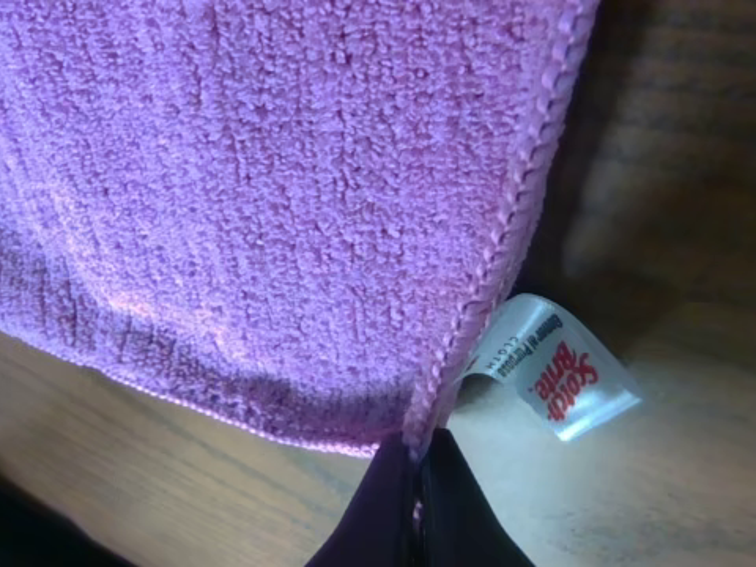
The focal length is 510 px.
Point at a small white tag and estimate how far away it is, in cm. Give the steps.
Location: (539, 353)
Edge pixels: (488, 327), (622, 411)
Size in pixels = sqrt((622 - 488)**2 + (411 - 327)**2) = 158 px
True size ~ 2.7 cm
Distance from the camera = focal length * true size / size in pixels = 510 * 2.7 / 158 = 8.7 cm
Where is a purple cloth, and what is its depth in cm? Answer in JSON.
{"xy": [229, 180], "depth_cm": 10.2}
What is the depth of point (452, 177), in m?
0.08
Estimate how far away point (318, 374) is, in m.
0.12
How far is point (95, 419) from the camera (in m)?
0.20
